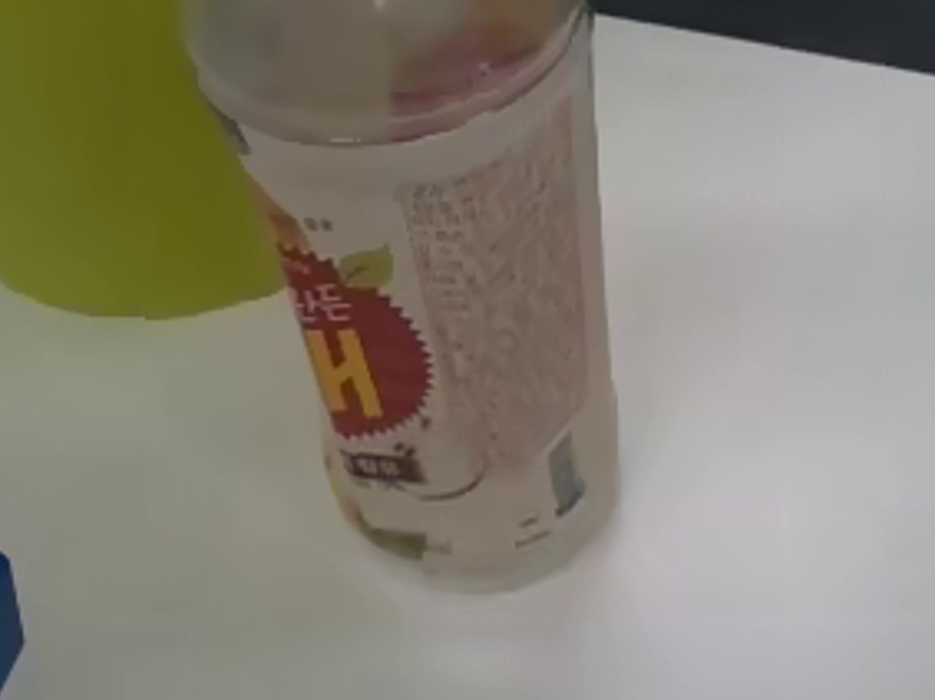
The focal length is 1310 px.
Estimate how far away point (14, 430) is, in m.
0.338
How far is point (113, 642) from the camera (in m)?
0.294
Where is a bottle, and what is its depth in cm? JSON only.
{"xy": [401, 41], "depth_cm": 18.6}
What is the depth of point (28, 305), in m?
0.368
